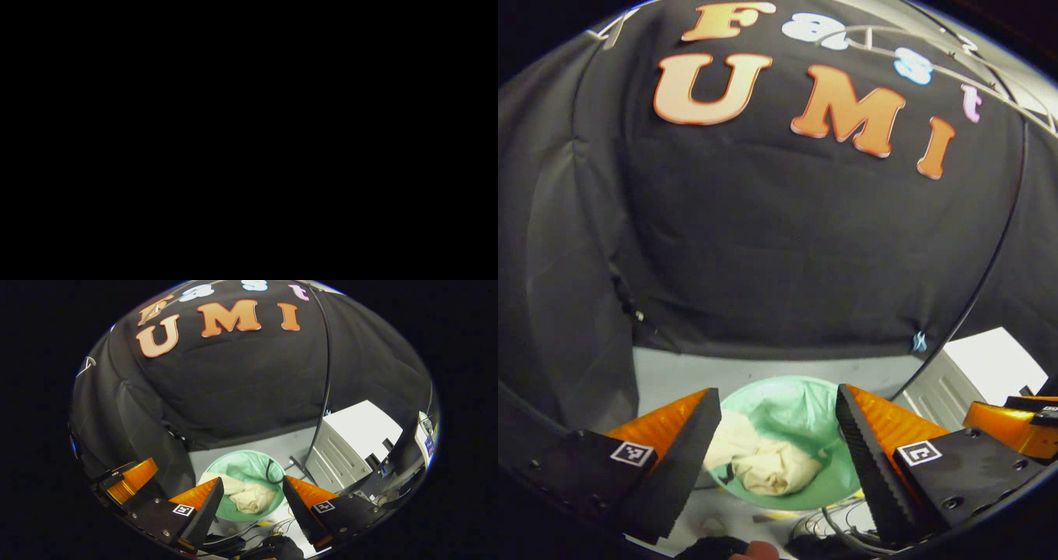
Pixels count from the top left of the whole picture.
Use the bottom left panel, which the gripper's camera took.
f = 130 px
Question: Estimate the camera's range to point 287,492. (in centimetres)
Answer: 12.2 centimetres

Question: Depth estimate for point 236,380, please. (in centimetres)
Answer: 85.8 centimetres

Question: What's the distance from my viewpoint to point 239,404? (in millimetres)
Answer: 1007 millimetres

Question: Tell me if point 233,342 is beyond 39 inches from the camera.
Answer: No

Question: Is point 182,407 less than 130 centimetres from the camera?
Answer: Yes

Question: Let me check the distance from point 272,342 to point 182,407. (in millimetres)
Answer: 902 millimetres

